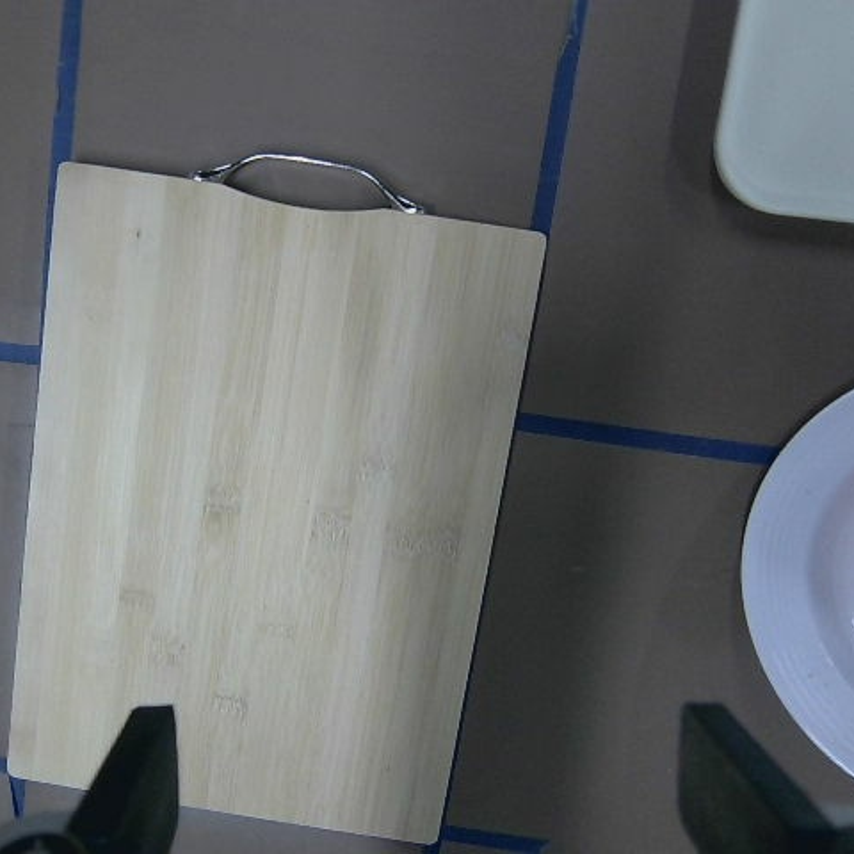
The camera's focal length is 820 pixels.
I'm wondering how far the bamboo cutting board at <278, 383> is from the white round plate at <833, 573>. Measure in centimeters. 29.6 cm
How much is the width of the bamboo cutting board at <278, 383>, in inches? 9.4 in
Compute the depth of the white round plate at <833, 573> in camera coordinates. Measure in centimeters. 41.6 cm
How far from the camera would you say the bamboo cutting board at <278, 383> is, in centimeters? 41.2 cm
